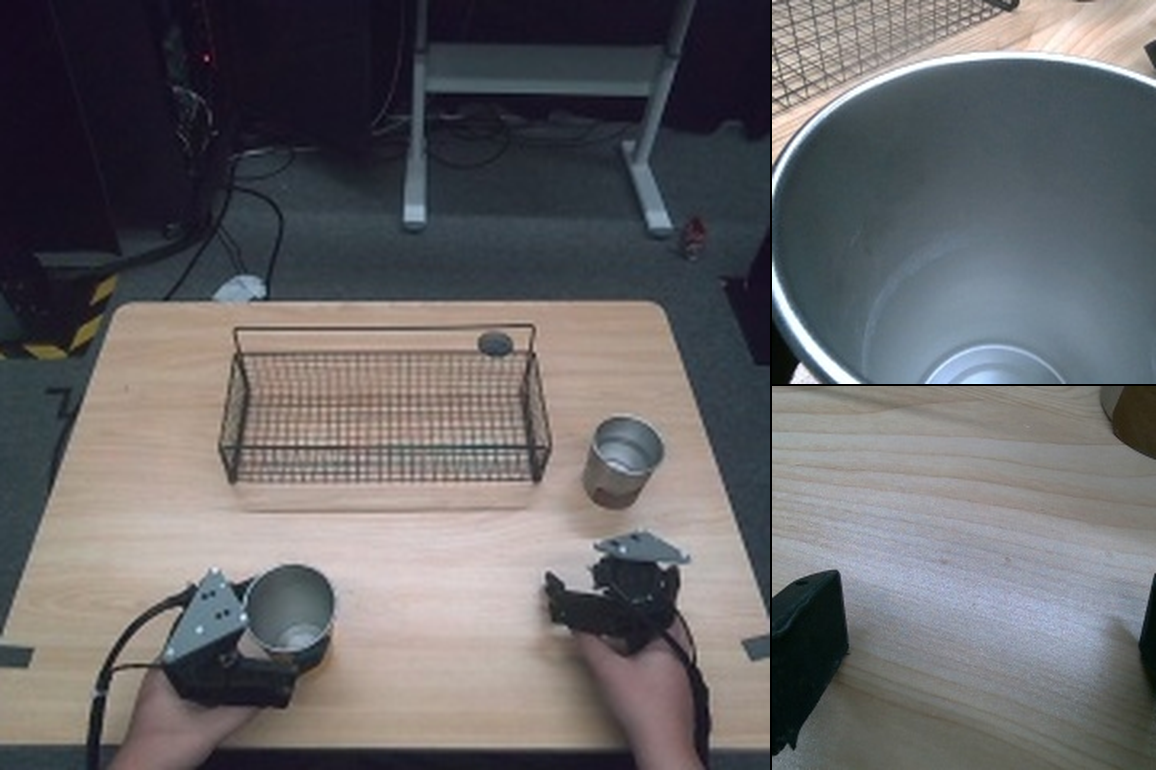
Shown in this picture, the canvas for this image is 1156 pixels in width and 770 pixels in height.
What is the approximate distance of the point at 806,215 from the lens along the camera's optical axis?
7.1 centimetres

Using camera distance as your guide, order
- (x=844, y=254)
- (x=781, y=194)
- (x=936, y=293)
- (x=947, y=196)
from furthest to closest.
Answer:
(x=936, y=293)
(x=947, y=196)
(x=844, y=254)
(x=781, y=194)

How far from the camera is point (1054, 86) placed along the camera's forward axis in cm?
9.1

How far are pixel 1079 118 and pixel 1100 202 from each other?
0.067 feet

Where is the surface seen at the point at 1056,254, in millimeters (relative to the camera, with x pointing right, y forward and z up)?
(24, 118, -16)

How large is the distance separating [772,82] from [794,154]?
249 millimetres

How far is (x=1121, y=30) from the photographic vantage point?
36.9 centimetres

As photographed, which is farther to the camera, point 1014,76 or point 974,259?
point 974,259

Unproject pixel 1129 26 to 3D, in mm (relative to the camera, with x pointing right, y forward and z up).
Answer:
(139, 374, 139)

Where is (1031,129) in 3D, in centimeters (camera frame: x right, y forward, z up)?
(1.5, 9.8, 1.4)

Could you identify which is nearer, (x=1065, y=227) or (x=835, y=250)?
(x=835, y=250)

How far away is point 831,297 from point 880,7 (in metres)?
0.34

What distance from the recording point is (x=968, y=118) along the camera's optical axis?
9.5 centimetres

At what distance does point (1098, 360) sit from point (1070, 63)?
7.6cm

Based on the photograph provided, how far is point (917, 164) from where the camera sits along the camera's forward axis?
96 millimetres

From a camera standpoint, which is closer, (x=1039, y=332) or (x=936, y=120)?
(x=936, y=120)

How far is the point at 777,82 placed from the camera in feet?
0.95

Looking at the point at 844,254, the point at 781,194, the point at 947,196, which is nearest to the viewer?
the point at 781,194

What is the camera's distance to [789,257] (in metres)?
0.06

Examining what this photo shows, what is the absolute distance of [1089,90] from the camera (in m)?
0.09

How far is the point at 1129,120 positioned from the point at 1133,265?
3.3cm

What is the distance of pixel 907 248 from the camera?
10.6cm
